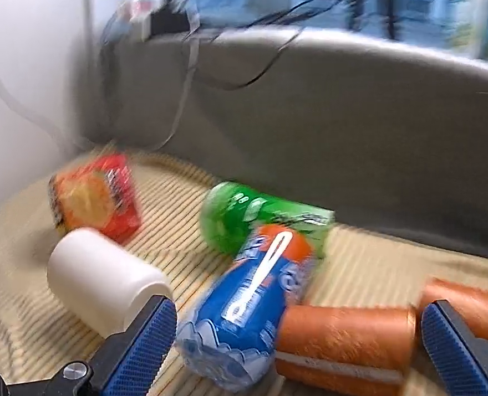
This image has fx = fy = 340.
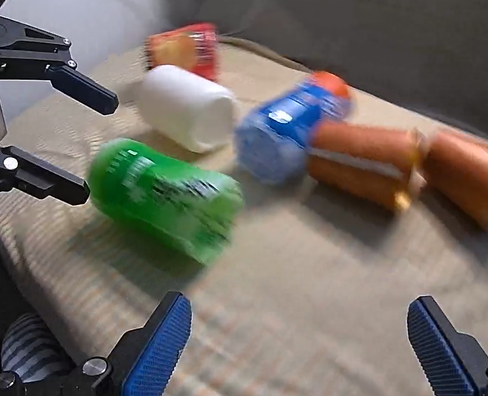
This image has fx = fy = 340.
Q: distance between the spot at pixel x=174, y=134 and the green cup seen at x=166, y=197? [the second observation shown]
Around 13.0 centimeters
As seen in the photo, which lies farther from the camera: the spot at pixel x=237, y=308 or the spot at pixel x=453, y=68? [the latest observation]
The spot at pixel x=453, y=68
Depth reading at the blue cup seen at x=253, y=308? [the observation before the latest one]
Around 21.2 centimeters
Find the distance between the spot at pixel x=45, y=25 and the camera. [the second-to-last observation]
Around 46.6 centimeters
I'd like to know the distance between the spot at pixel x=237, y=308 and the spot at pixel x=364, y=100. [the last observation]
Around 32.3 centimeters
